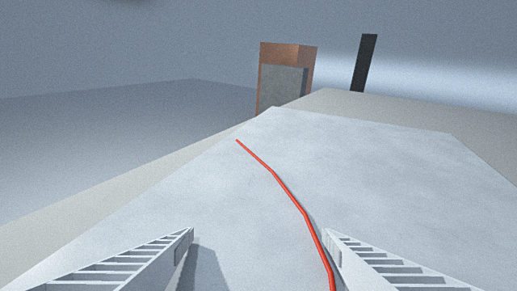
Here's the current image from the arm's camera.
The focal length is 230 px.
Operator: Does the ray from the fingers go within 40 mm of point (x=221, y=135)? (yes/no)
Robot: No.
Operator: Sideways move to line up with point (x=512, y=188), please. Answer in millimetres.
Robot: Right: 280 mm.
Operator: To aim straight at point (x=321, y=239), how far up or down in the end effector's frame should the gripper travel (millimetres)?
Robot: Down: 8 mm.
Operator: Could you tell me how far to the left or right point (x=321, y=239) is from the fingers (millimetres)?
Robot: Right: 46 mm.
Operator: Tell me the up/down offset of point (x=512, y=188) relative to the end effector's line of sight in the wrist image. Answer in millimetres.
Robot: Up: 11 mm.
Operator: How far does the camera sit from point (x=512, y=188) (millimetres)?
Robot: 254 mm.
